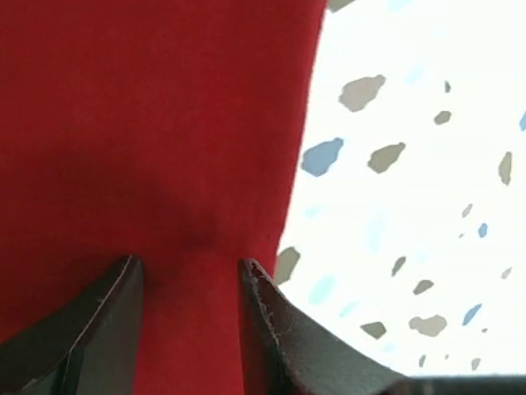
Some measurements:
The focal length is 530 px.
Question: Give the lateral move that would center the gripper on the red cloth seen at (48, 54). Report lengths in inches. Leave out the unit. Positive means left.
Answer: 1.2

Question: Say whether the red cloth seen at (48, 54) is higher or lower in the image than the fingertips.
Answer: higher

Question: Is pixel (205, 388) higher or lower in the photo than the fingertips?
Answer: lower

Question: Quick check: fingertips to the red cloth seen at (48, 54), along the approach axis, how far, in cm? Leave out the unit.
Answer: 2.5

